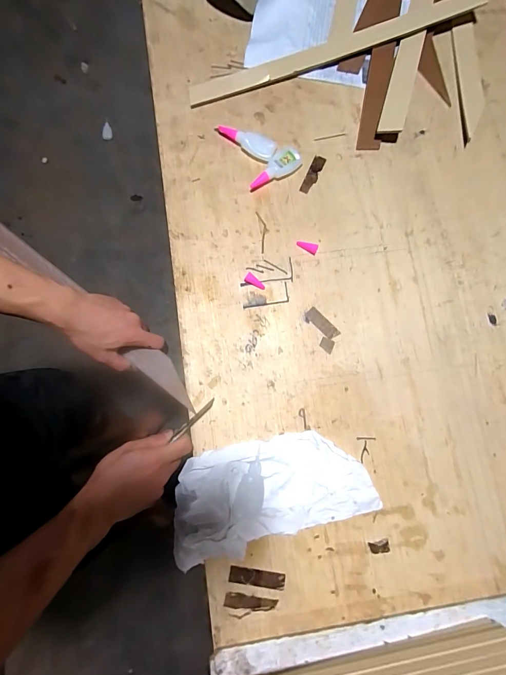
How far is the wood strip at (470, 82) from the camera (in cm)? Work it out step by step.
Opposite edges: (458, 25), (472, 137)
Real size ~ 20.4 cm
Size in pixels = sqrt((472 - 458)**2 + (137 - 25)**2) = 113 px
Focal length ~ 330 px
Distance from the camera = focal length * real size / size in pixels = 330 * 20.4 / 113 = 59.6 cm
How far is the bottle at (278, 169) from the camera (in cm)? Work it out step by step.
Opposite edges: (249, 188), (299, 153)
Real size ~ 10.3 cm
Size in pixels = sqrt((299 - 249)**2 + (188 - 153)**2) = 61 px
Distance from the camera = focal length * real size / size in pixels = 330 * 10.3 / 61 = 55.7 cm
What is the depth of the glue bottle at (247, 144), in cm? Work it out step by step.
Opposite edges: (218, 125), (273, 156)
Real size ~ 10.7 cm
Size in pixels = sqrt((273 - 218)**2 + (156 - 125)**2) = 63 px
Distance from the camera = focal length * real size / size in pixels = 330 * 10.7 / 63 = 56.0 cm
